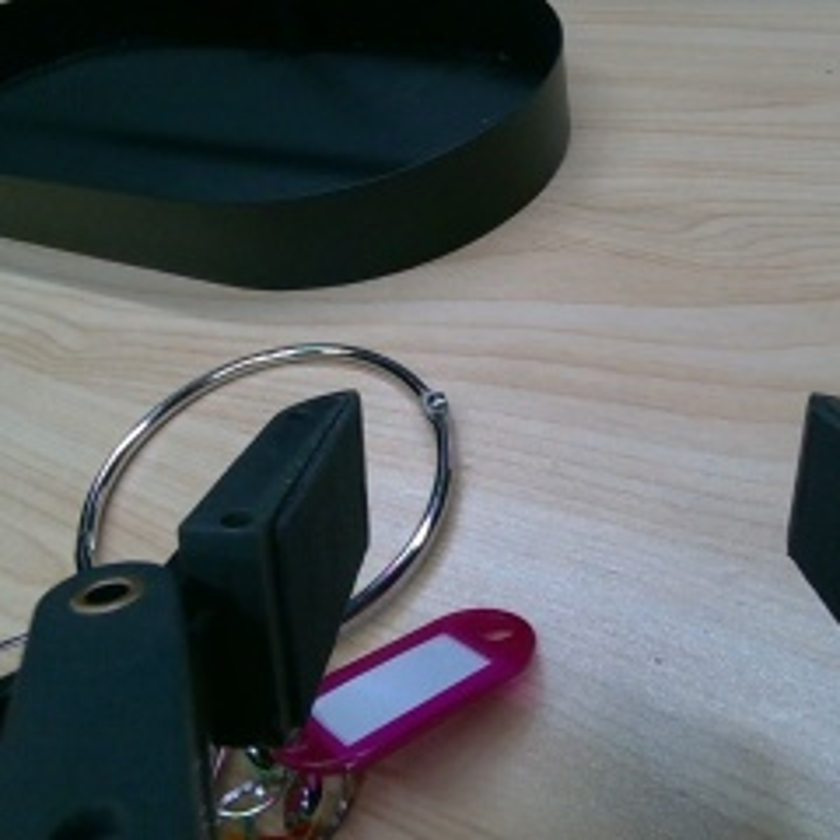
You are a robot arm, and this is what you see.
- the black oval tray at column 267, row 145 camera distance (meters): 0.279
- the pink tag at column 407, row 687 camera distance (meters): 0.121
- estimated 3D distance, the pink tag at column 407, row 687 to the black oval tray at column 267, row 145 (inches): 8.9
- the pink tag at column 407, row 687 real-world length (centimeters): 4.7
